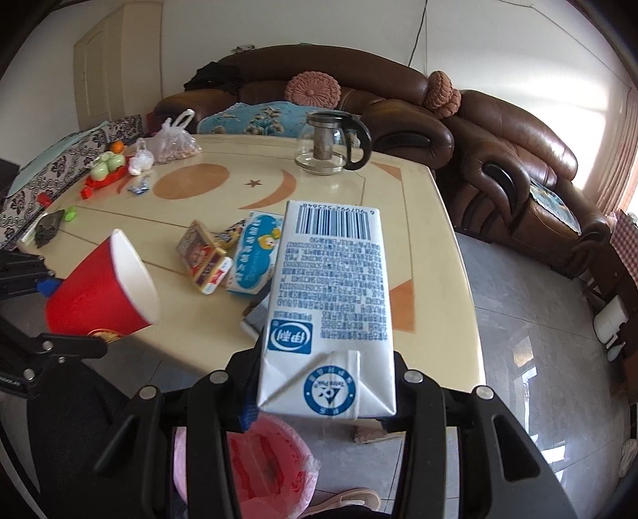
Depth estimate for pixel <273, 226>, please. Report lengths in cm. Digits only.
31.0
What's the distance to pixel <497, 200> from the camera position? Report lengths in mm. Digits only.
1028
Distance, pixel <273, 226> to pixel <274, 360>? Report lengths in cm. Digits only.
26.3
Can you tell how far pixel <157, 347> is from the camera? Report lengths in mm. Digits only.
246
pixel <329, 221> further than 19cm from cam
no
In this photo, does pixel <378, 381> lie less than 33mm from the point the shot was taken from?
no
